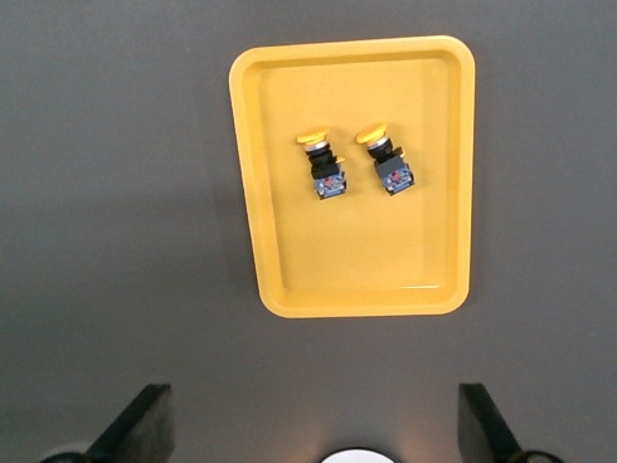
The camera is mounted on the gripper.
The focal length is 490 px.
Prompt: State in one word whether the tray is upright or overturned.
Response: Upright

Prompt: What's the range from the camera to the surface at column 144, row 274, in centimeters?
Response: 68.0

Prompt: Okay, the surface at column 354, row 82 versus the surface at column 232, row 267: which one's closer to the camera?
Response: surface at column 354, row 82

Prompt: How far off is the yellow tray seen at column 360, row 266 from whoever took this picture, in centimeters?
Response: 63.3

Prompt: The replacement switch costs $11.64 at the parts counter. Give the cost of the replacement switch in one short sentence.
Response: The replacement switch costs $11.64.

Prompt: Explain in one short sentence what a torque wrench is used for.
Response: A torque wrench tightens bolts or nuts to a set torque.

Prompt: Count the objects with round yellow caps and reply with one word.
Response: Two

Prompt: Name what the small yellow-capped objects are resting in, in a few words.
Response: A yellow tray

